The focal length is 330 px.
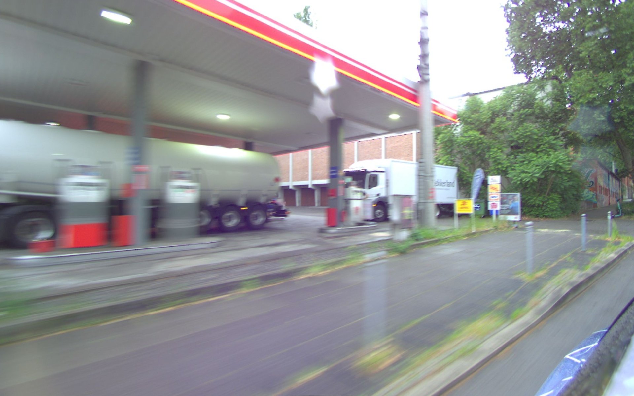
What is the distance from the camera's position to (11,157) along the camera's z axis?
8474mm

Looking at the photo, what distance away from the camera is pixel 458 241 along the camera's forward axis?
10.1 meters

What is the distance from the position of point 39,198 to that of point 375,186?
14.6 metres

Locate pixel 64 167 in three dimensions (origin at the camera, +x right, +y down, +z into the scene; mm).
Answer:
(-5639, -579, 7462)

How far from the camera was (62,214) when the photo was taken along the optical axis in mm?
7282

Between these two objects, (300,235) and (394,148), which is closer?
(300,235)

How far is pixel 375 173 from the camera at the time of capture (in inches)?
742

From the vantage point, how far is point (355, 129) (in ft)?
52.5

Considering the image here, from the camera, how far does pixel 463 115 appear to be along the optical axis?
78.3 feet

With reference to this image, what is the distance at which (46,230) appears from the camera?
9.00 m

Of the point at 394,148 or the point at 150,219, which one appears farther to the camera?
the point at 394,148

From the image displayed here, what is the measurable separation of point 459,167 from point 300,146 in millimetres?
11730

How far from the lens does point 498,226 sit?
13.4 m

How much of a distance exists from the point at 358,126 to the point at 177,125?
8.40 m

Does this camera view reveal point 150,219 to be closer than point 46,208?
No

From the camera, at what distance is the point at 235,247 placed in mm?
8953

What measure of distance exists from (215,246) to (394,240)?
5033mm

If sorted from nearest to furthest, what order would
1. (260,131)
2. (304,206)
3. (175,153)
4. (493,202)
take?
1. (175,153)
2. (493,202)
3. (260,131)
4. (304,206)

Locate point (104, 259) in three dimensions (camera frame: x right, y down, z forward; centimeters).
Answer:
(-464, 140, 732)

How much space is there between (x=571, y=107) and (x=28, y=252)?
29.2 meters

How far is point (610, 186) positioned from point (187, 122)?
2094 inches

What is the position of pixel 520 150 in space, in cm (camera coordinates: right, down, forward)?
(1513, -308, 2384)

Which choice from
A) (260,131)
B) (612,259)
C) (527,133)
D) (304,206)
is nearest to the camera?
(612,259)
